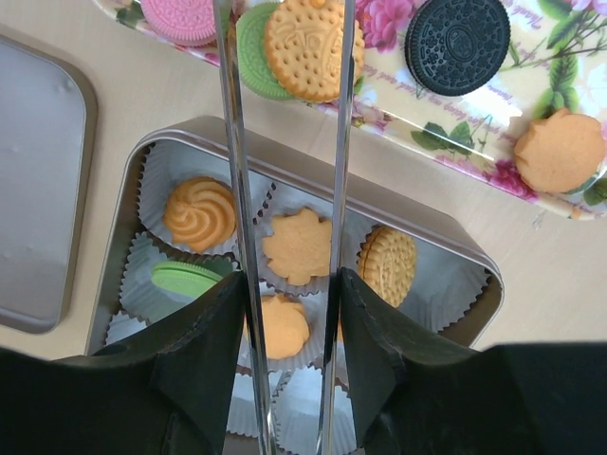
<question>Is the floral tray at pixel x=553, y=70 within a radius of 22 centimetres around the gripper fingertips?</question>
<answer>yep</answer>
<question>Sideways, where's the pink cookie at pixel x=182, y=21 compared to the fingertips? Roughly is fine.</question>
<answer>left 5 centimetres</answer>
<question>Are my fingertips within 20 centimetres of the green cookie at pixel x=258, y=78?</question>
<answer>yep</answer>
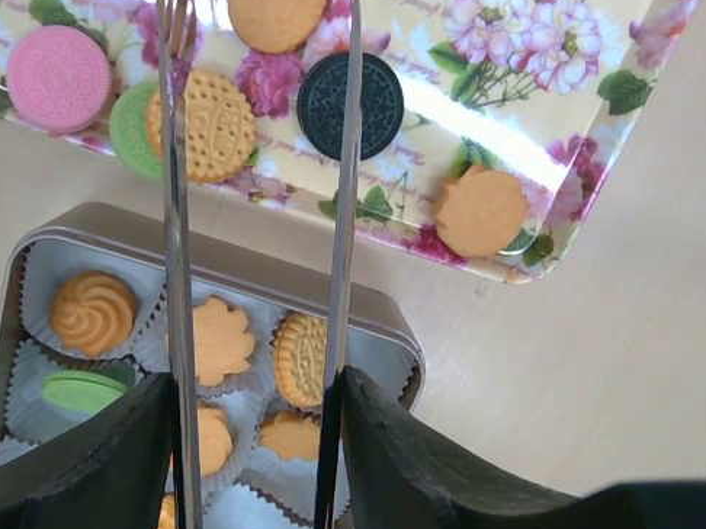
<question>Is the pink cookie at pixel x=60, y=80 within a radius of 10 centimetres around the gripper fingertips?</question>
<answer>nope</answer>
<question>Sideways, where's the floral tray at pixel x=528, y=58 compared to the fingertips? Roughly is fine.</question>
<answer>right 12 centimetres</answer>
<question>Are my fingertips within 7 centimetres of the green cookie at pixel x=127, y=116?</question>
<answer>nope</answer>
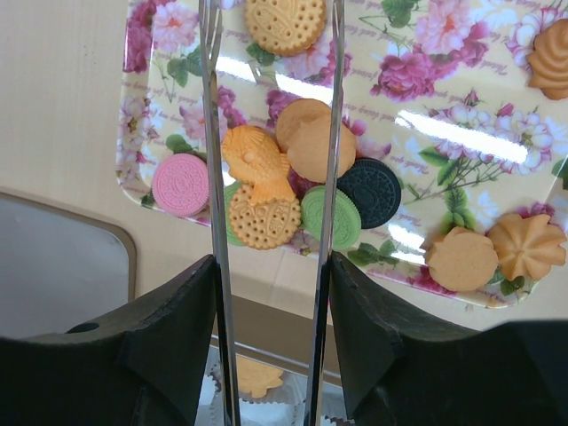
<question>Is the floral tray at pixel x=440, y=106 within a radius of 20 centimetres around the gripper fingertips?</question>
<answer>yep</answer>
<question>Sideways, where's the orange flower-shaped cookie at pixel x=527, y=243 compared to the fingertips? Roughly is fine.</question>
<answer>right 15 centimetres</answer>
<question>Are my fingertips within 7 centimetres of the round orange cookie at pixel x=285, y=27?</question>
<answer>nope</answer>
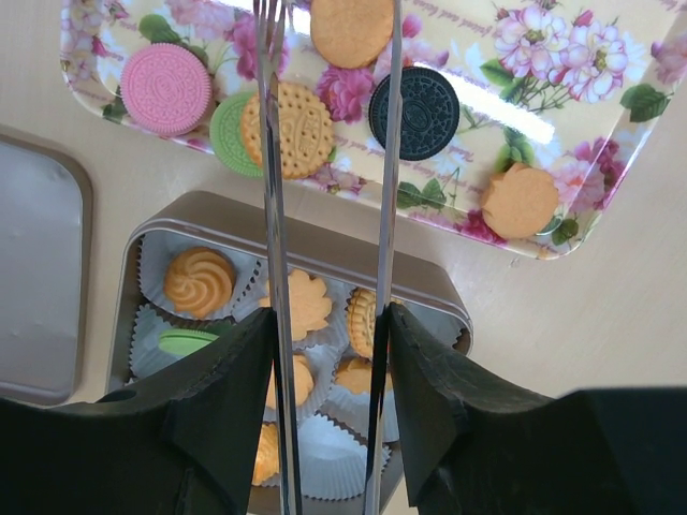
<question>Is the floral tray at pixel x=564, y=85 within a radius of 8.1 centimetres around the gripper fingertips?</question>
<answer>nope</answer>
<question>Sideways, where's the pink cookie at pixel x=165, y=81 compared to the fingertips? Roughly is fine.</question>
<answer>left 8 centimetres</answer>
